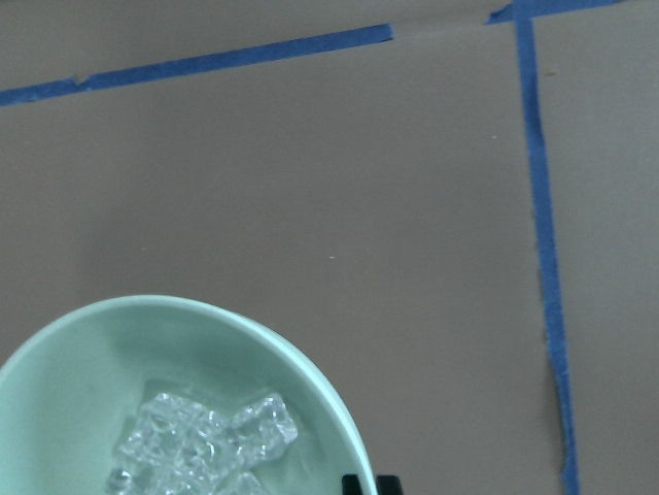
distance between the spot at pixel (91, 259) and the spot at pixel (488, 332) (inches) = 9.5
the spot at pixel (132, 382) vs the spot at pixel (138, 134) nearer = spot at pixel (132, 382)
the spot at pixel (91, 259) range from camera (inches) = 11.6
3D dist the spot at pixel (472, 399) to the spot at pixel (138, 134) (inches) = 9.9
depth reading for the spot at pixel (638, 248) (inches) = 10.2
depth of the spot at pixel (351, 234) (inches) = 10.9
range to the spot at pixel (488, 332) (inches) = 10.5
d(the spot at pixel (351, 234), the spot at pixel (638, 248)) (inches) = 6.2
